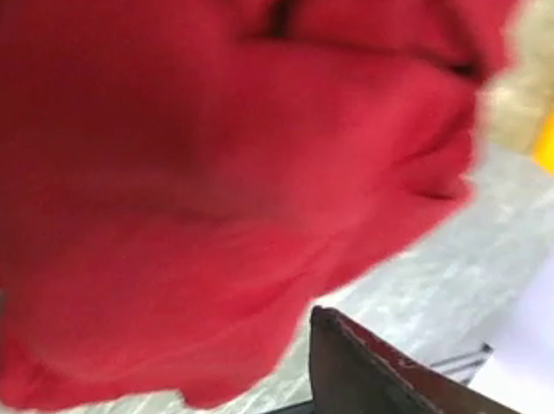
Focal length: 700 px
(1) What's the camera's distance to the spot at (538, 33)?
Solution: About 43.0 cm.
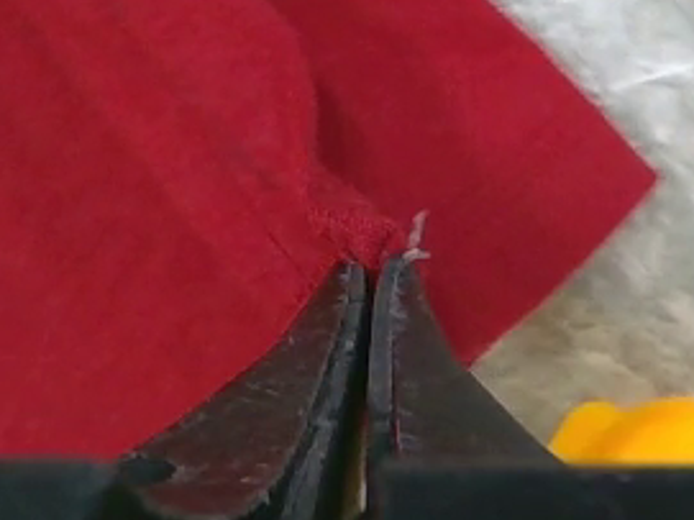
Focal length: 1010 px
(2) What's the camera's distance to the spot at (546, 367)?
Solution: About 23.1 cm.
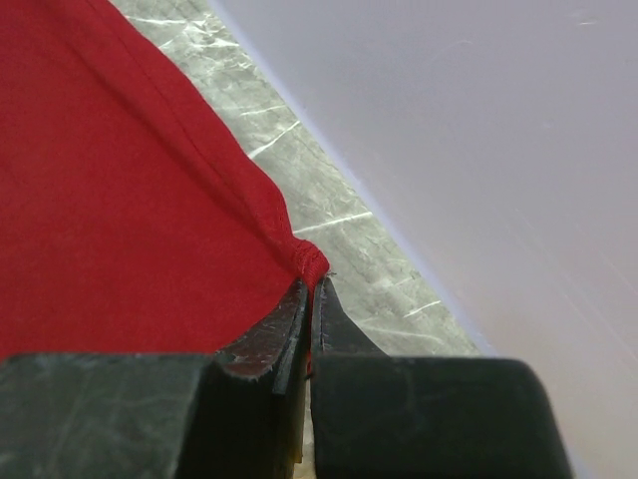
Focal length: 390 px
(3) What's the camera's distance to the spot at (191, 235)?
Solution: About 23.2 cm.
